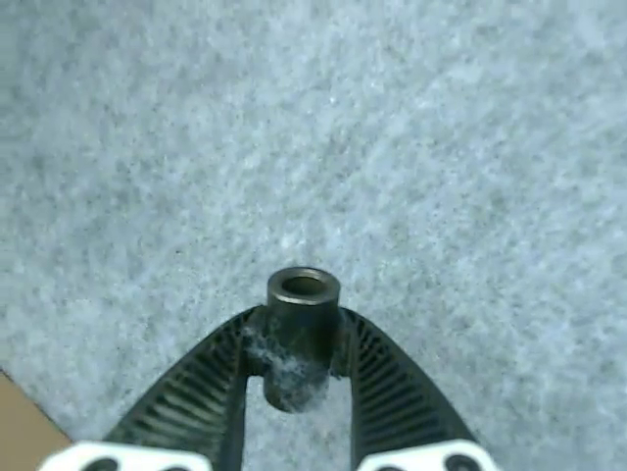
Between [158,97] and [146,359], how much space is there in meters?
0.10

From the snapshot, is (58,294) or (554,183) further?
(58,294)

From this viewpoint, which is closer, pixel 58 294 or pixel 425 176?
pixel 425 176

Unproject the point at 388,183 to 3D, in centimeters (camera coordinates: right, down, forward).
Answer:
(2.0, -1.7, 13.8)

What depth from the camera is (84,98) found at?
0.543 ft

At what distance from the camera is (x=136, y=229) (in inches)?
6.45

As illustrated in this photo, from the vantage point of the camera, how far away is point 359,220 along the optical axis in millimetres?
141

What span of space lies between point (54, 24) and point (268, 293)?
14.3 centimetres

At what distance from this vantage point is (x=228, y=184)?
0.15m

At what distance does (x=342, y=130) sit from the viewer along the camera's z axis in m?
0.14

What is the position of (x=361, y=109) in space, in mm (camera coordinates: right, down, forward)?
(12, -40, 139)

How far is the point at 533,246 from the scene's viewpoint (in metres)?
0.13

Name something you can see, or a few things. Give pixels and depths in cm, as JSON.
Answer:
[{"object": "sleeve", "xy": [304, 289], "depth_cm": 11.5}]

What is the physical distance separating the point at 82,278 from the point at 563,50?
0.595 ft

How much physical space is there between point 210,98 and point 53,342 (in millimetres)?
118

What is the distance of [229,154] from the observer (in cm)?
15.1

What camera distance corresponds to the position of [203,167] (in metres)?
0.15

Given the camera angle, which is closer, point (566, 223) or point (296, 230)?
point (566, 223)
